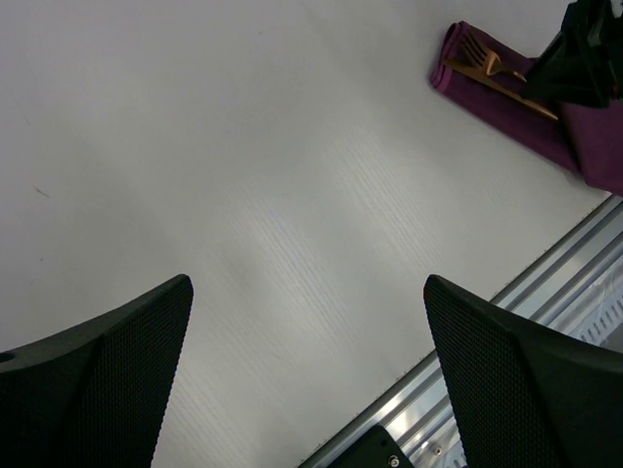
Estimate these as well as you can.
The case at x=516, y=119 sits 42 cm from the camera.
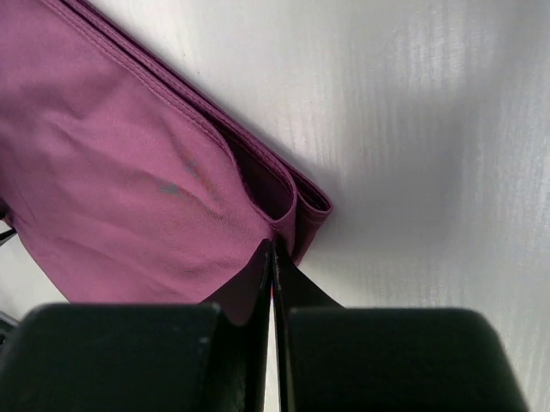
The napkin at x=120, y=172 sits 18 cm from the camera.
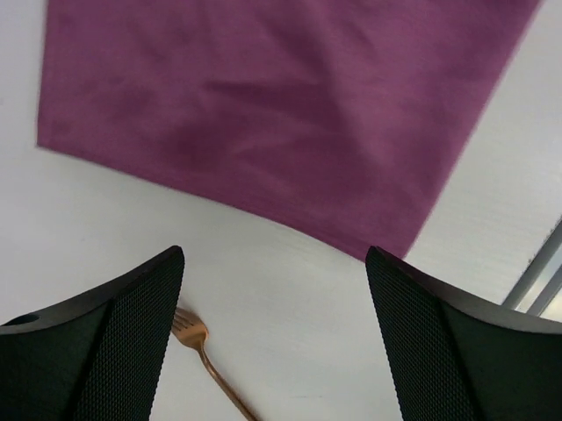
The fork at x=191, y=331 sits 26 cm from the camera.
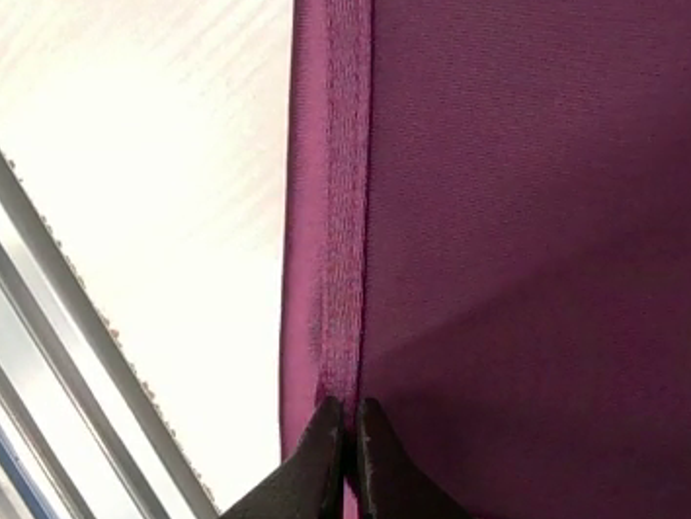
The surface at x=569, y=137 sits 13 cm from the camera.
